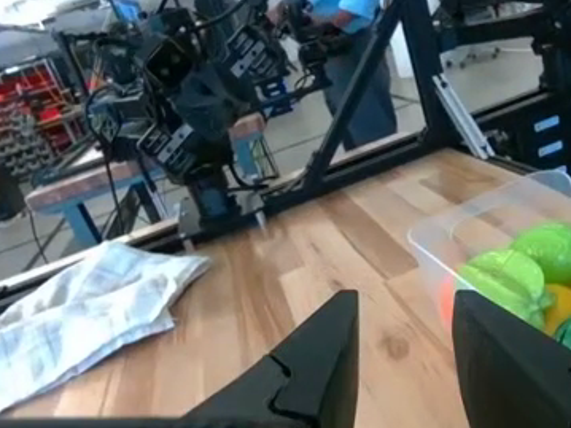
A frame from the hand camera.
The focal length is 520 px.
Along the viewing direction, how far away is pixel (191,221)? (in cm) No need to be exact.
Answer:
78 cm
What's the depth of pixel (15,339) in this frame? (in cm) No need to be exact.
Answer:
56 cm
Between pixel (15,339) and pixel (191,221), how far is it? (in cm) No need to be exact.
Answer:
28 cm
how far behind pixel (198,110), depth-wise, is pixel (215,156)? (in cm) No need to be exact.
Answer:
9 cm
